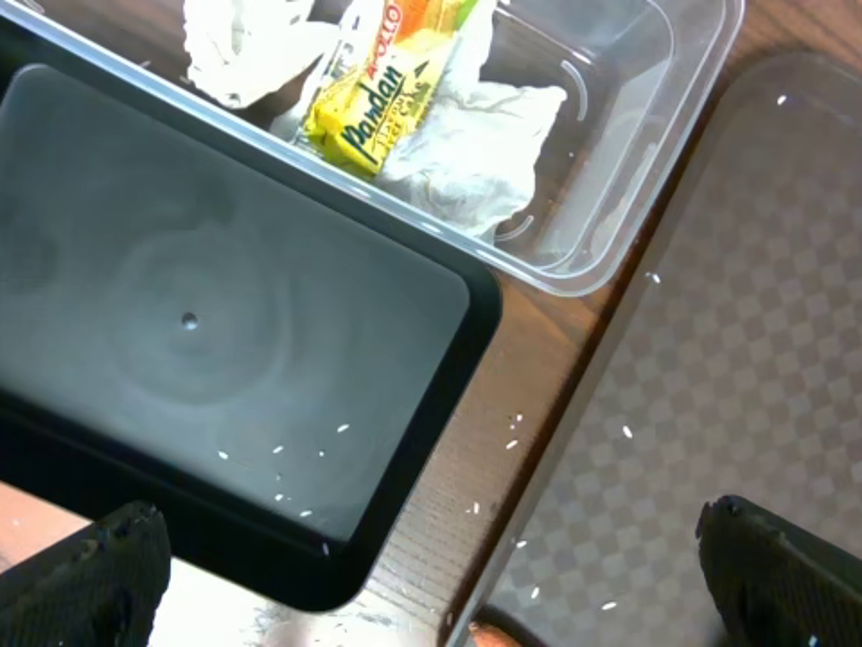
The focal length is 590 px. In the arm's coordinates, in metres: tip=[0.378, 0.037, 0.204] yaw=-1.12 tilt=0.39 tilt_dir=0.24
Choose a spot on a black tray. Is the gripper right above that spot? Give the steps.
Black tray: pixel (144, 308)
Where the gripper would land: (393, 358)
Gap right in the image ≈ -0.127 m
Gap up in the image ≈ 0.025 m
Image right, in the arm's axes = (cos(yaw), sin(yaw)) = (cos(-1.12), sin(-1.12)) = (0.436, -0.900)
Image up, in the arm's axes = (-sin(yaw), cos(yaw)) = (0.900, 0.436)
Move = gap right · image right + gap up · image up = -0.127 · (0.436, -0.900) + 0.025 · (0.900, 0.436) = (-0.033, 0.125) m
Target = tip + move = (0.378, 0.037) + (-0.033, 0.125) = (0.345, 0.162) m
Distance to move = √((-0.033)² + 0.125²) = 0.129 m
Lined up (within 0.02 m)? 0.129 ≥ 0.02, so no
